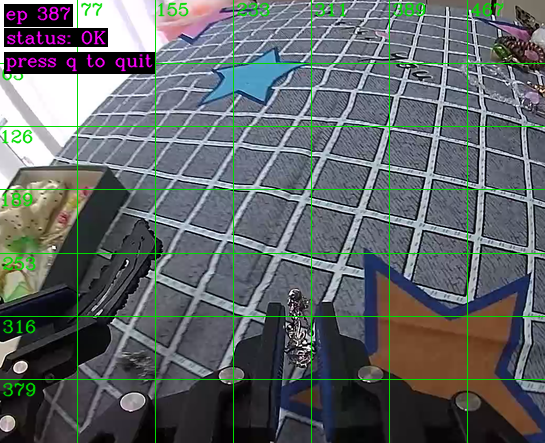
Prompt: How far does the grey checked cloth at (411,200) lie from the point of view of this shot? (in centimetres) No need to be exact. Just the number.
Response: 20

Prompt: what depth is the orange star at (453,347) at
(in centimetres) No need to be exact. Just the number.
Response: 14

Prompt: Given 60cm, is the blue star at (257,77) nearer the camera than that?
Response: Yes.

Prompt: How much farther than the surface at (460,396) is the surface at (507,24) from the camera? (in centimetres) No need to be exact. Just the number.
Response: 26

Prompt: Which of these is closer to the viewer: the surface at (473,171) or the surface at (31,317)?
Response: surface at (31,317)

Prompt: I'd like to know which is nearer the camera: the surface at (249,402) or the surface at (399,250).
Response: surface at (249,402)

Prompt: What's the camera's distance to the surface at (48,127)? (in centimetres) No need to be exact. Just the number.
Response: 67

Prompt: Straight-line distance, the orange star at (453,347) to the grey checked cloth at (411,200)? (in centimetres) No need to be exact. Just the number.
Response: 10

